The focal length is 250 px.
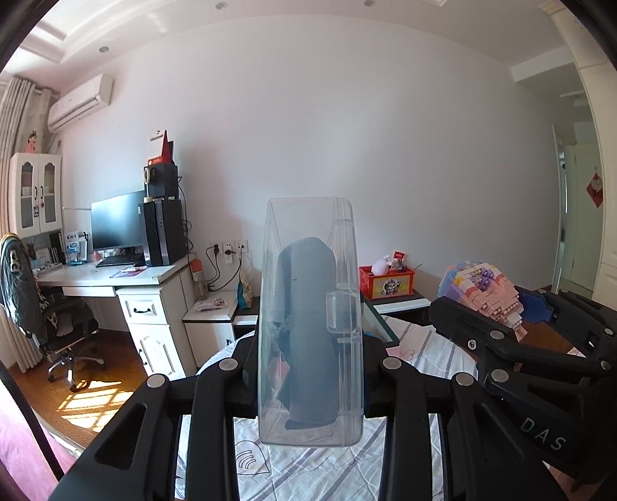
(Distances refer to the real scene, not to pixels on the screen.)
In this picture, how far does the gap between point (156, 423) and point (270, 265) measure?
0.060m

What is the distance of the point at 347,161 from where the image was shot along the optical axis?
1.540 m

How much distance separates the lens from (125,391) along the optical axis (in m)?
1.043

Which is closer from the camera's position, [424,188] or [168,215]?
[168,215]

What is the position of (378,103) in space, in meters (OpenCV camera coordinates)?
(0.498, -1.050, 1.485)

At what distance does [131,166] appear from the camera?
139.4 cm

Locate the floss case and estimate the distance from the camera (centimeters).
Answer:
[310, 322], 7.0 centimeters

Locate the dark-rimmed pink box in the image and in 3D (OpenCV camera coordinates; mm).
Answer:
(382, 330), at (162, 176, 502)

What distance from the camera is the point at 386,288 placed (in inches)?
58.65

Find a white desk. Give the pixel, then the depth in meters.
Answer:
(111, 283), 0.992 meters

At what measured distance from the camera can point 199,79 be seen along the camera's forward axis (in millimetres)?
1335

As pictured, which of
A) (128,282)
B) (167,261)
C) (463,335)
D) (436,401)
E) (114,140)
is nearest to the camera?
(436,401)

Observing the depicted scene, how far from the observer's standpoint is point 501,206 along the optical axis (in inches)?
66.93

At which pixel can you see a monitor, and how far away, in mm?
(116, 220), 1296 mm

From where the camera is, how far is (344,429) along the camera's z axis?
59 millimetres

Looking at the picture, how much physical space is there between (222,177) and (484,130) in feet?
7.216

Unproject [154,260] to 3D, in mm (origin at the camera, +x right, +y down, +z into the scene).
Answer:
(-872, 55, 1199)

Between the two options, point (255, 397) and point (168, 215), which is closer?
point (255, 397)

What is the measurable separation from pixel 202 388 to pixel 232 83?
1852 mm

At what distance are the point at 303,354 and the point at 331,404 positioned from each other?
0.018 m

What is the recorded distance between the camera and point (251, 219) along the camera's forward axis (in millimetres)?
1549
